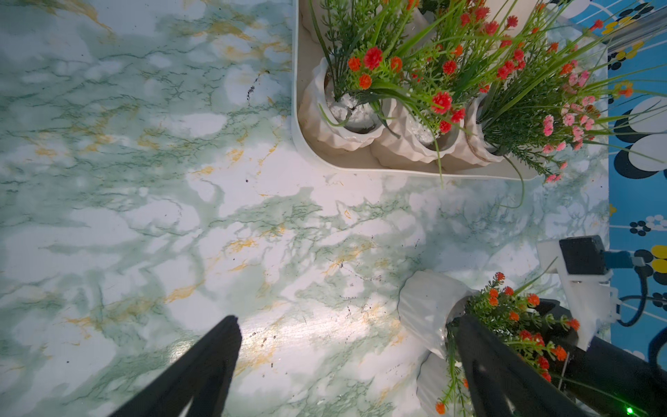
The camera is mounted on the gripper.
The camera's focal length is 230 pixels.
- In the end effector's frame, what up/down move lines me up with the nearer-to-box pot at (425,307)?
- Down: 15.6 centimetres
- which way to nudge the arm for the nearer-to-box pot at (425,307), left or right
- Right
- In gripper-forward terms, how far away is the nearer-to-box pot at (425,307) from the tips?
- 13.6 centimetres
